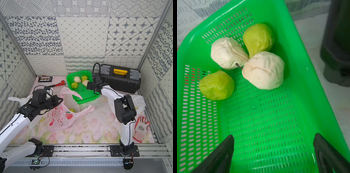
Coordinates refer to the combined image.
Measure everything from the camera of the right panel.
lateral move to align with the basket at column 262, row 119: left: 2.3 cm
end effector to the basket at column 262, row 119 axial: 9.6 cm
